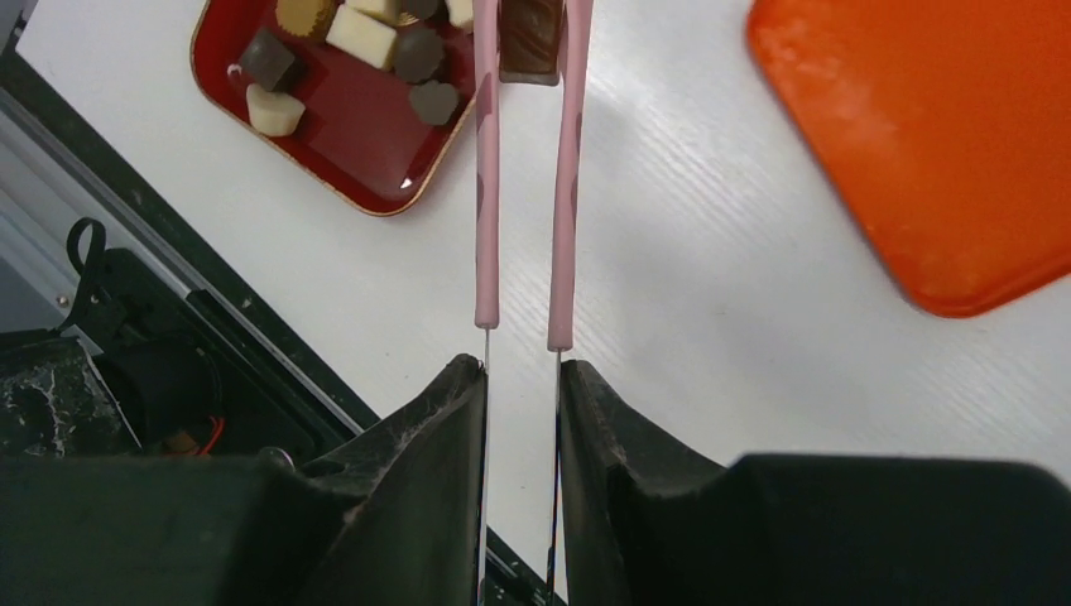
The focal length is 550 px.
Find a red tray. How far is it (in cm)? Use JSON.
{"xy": [363, 144], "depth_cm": 31.7}
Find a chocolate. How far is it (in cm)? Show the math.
Location: (422, 49)
Endpoints: (394, 55), (445, 55)
Span in pixels = 445 - 394 = 51 px
True span ≈ 2.8 cm
Depth = focal length * true span / span in pixels = 550 * 2.8 / 51 = 30.2 cm
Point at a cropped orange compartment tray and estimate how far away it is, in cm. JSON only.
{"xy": [923, 85], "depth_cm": 25.0}
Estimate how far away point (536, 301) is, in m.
0.312
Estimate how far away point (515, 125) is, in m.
0.299
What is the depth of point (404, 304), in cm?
33.1
